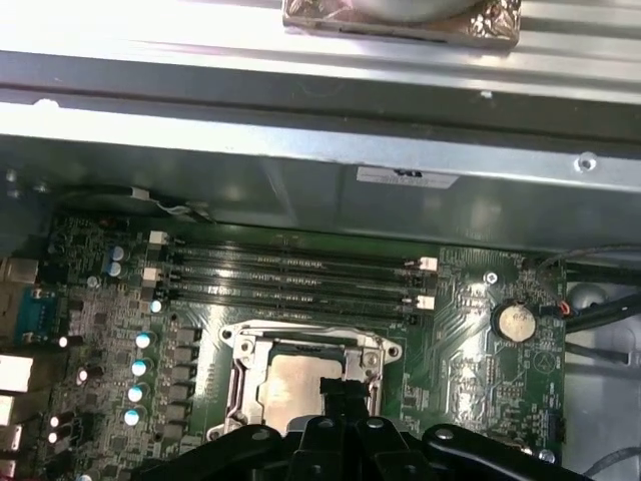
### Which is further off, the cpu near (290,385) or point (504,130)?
cpu near (290,385)

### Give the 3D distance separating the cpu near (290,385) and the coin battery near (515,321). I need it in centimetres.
12.8

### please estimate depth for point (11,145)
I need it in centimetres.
13.3

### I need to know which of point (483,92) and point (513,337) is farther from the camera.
point (513,337)

